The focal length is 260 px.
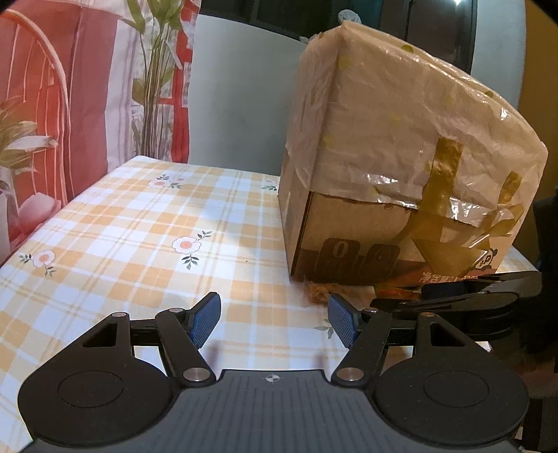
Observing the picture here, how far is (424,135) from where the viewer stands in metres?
0.166

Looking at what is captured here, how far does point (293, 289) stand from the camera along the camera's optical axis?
0.233m

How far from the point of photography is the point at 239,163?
1.378 m

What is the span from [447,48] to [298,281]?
170.4 centimetres

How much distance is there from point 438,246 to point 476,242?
0.071m

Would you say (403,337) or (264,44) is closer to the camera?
(403,337)

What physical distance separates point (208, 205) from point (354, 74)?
25.4cm

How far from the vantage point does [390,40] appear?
0.429 feet

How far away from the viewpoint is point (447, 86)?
0.141 meters

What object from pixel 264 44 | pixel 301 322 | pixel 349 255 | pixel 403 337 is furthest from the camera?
pixel 264 44

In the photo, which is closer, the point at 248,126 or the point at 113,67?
the point at 113,67

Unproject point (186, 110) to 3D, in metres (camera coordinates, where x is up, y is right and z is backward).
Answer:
(0.384, -0.270, -0.702)

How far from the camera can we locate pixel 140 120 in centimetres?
50.5

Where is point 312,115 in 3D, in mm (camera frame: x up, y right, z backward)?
(98, 31, -194)

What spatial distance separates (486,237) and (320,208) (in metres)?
0.185

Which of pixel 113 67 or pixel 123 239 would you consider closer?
pixel 123 239

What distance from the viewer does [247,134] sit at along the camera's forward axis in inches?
51.57

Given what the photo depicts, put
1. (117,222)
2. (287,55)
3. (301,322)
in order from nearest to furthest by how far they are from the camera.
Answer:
(301,322) → (117,222) → (287,55)

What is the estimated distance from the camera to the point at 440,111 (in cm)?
15.3

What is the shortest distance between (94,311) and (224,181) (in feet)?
1.000

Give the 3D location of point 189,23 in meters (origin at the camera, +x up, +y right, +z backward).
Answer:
(0.615, -0.243, -0.534)

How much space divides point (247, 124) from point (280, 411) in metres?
1.384

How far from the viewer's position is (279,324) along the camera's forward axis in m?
0.196
